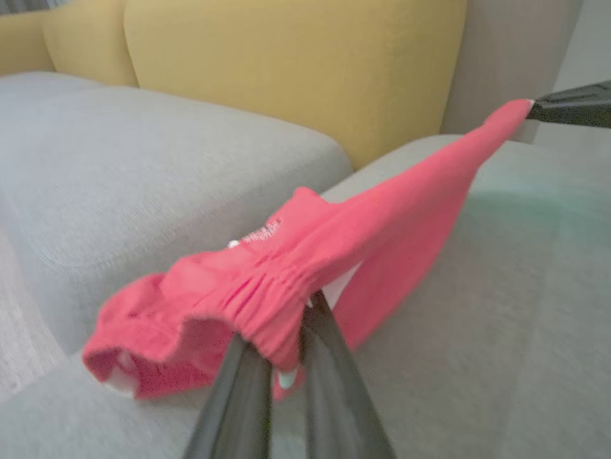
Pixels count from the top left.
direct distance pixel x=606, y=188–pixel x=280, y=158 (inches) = 17.2
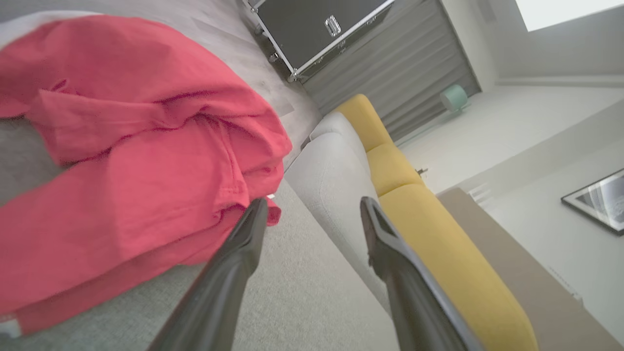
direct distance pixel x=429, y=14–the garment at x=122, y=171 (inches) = 152.5
